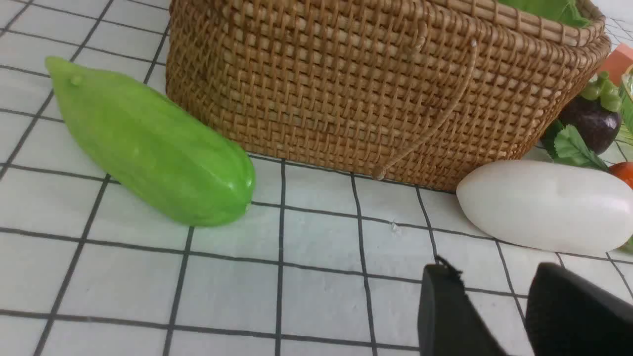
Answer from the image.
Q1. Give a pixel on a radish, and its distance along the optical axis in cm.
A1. 544,205, 28.0 cm

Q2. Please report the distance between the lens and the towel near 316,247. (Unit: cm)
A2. I can't spot any towel.

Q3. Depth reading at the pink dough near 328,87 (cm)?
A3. I don't see the pink dough anywhere in the frame.

